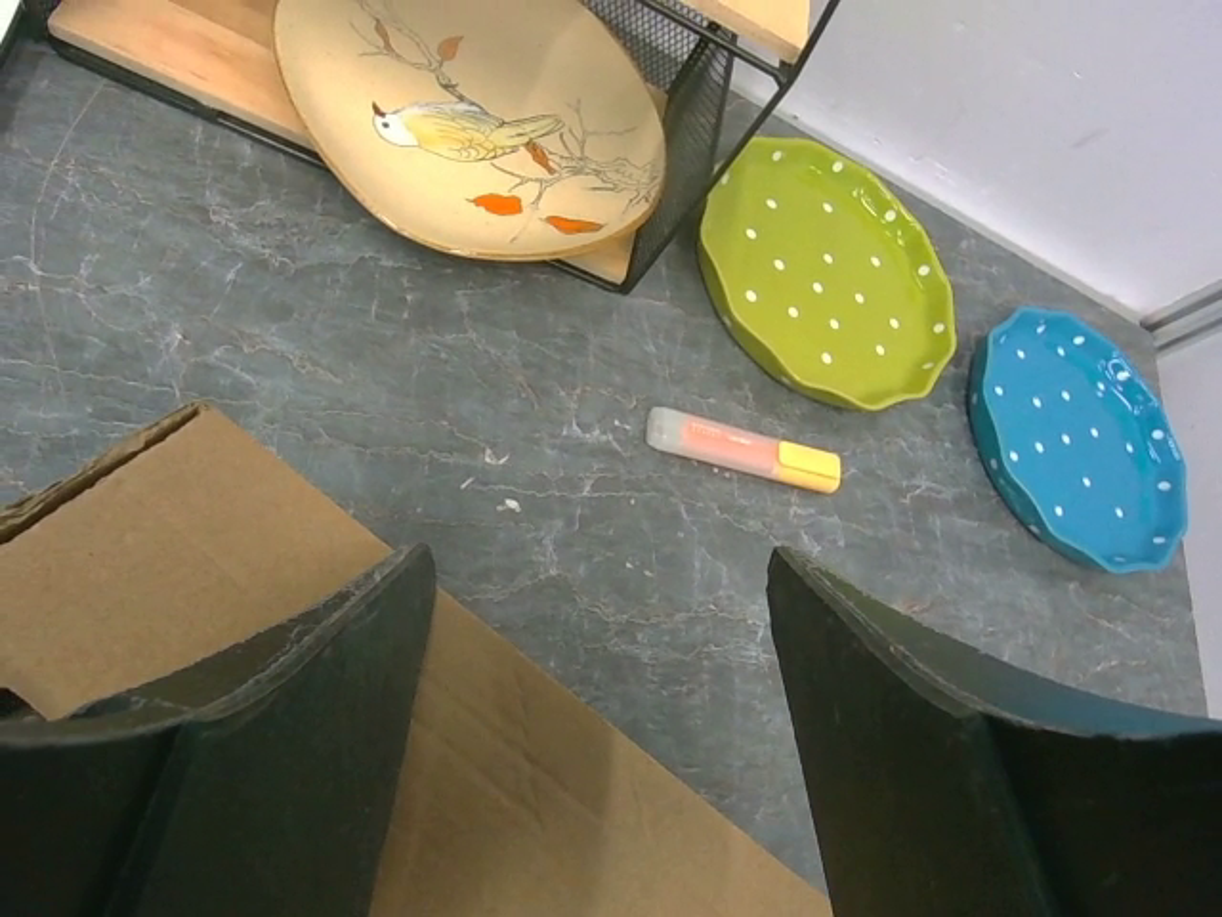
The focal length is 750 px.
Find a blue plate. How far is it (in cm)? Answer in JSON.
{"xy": [1079, 453], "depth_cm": 52.3}
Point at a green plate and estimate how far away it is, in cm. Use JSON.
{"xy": [825, 277], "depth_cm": 47.6}
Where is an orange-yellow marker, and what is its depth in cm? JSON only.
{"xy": [673, 430], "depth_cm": 38.4}
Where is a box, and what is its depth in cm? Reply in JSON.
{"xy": [531, 810], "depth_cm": 14.5}
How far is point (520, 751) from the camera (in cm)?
14.7
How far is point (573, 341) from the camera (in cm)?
39.3
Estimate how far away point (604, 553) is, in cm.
35.9
